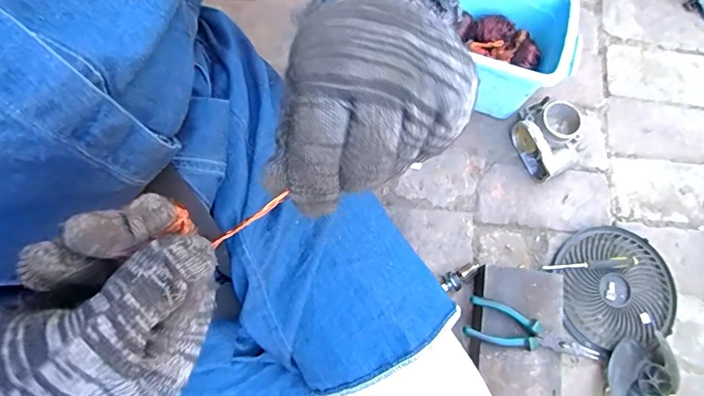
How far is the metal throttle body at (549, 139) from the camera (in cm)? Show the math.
Opposite edges: (545, 97), (545, 180)
Physical size across the line of sight: about 14.3 cm
Apparent size = 180 - 97 = 83 px
Focal length: about 460 px
Distance = focal length * physical size / apparent size = 460 * 14.3 / 83 = 79.3 cm
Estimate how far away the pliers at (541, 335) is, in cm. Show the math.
Opposite edges: (470, 297), (605, 357)
Physical size across the line of sight: about 21.0 cm
Apparent size = sqrt((605 - 470)^2 + (357 - 297)^2) = 148 px
Distance = focal length * physical size / apparent size = 460 * 21.0 / 148 = 65.3 cm
